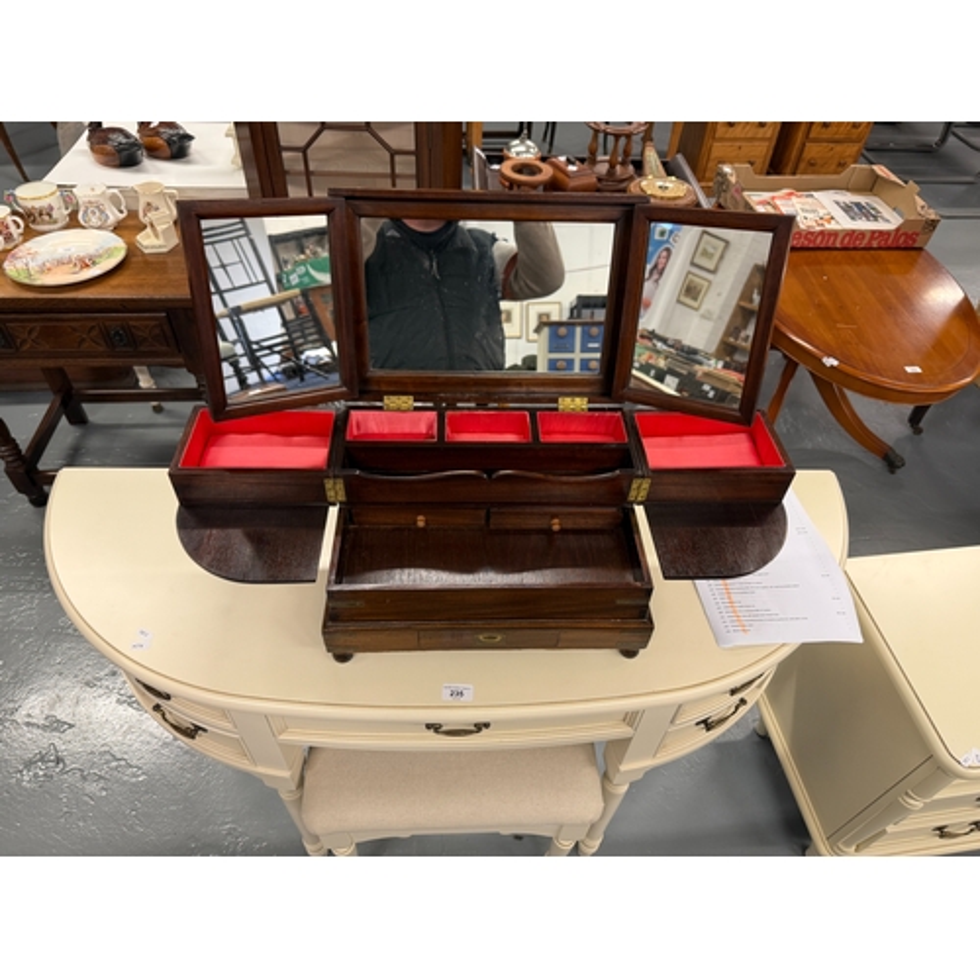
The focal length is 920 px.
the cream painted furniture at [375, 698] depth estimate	119 centimetres
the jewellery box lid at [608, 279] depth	123 centimetres
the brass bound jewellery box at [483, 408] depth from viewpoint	132 centimetres
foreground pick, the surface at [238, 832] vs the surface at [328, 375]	the surface at [328, 375]
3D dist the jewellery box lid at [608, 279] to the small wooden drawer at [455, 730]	65 centimetres
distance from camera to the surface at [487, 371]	128 centimetres
